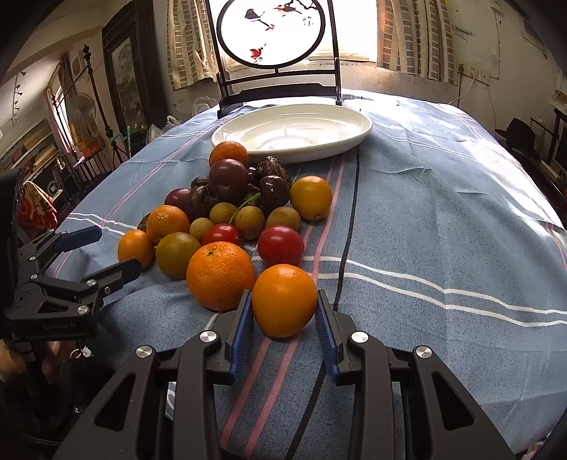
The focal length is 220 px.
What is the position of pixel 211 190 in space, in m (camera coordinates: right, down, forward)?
(-0.069, -0.047, 0.192)

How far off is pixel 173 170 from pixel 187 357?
33.9 centimetres

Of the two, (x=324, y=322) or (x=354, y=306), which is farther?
(x=354, y=306)

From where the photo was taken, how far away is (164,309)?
0.401 feet

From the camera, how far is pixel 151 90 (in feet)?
3.632

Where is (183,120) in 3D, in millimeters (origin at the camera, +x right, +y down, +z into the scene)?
(-767, -909, 1337)

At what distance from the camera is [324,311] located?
0.097 metres

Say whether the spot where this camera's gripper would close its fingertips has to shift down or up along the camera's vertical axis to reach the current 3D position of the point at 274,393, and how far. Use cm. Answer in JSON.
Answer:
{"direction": "down", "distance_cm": 4.0}

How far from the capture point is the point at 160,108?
4.090 ft

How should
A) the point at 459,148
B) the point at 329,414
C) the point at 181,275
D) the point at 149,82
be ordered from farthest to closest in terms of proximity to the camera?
the point at 149,82 → the point at 459,148 → the point at 181,275 → the point at 329,414

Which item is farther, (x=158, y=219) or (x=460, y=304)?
(x=158, y=219)

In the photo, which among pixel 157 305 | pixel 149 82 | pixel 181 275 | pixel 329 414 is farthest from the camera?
pixel 149 82

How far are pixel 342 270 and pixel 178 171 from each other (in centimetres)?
29.8

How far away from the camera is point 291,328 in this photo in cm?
10.2

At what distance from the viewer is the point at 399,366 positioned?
0.062 meters

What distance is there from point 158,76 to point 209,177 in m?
1.739

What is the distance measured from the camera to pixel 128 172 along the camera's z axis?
36.8 cm

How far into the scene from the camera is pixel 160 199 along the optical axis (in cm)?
26.1

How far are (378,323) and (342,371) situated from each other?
0.059 meters

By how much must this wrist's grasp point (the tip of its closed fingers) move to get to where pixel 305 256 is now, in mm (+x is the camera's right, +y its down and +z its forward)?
(14, -25, 33)

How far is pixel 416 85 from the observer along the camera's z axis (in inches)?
31.66

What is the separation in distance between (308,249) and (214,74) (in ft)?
4.719

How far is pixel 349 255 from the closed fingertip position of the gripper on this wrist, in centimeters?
6.0

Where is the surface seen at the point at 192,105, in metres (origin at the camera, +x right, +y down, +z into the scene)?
(-0.594, -0.876, 1.121)

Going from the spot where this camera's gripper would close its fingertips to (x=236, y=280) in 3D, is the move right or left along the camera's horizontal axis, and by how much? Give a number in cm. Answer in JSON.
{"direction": "left", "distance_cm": 2.9}

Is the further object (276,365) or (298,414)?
(276,365)

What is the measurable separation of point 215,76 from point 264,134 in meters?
1.180
